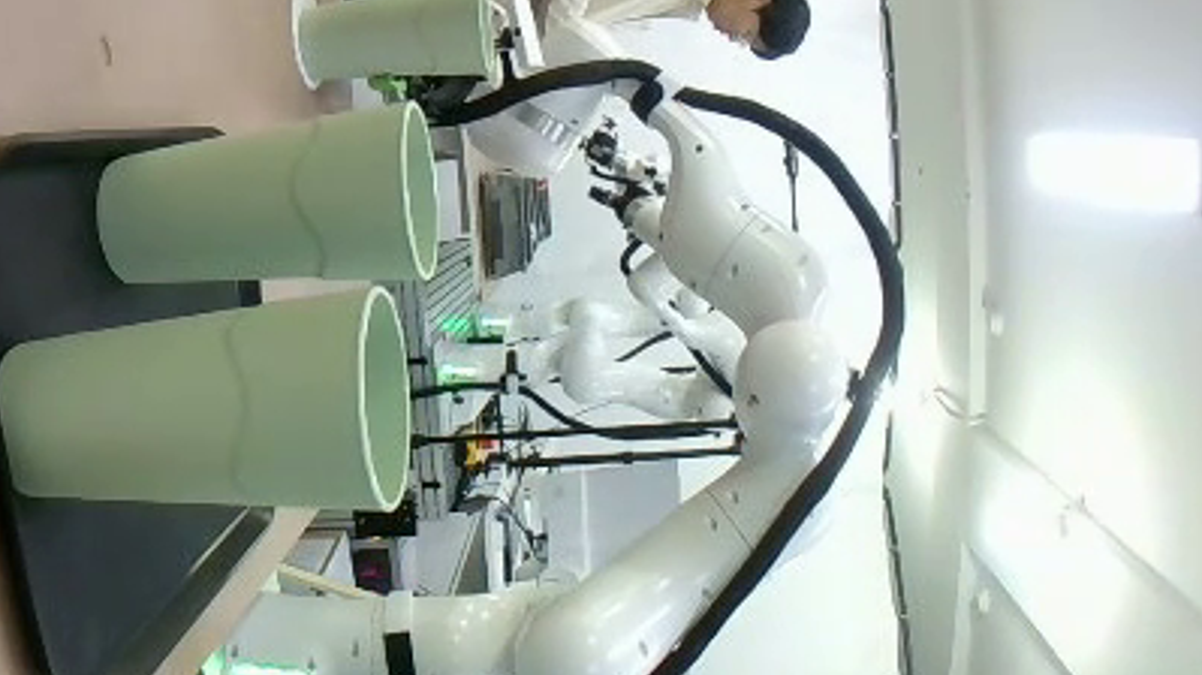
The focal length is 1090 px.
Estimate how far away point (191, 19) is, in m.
0.622
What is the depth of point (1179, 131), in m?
2.333
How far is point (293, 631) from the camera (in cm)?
104.1
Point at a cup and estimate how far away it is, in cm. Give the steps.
Location: (275, 402)
Edges: (201, 314), (201, 501)
Size in the image = 501 - 314 = 187 px
Real size: about 7.0 cm
Depth = focal length * real size / size in the image = 1090 * 7.0 / 187 = 40.8 cm
